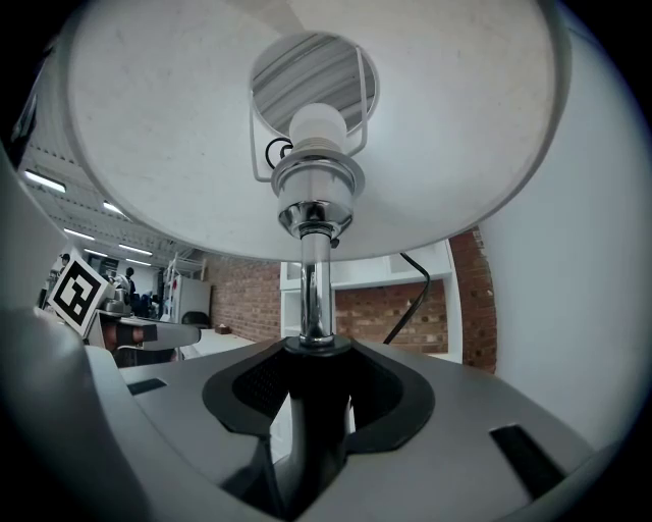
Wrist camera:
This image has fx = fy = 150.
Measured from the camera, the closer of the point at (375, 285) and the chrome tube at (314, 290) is the chrome tube at (314, 290).
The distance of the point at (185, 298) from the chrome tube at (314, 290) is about 2862 mm.
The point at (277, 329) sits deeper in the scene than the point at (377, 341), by 449 mm.
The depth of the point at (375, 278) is 723 mm.
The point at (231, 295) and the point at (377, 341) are 1934 mm apart.
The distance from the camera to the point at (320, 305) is 86 mm.
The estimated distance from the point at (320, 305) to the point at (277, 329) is 1483 mm.
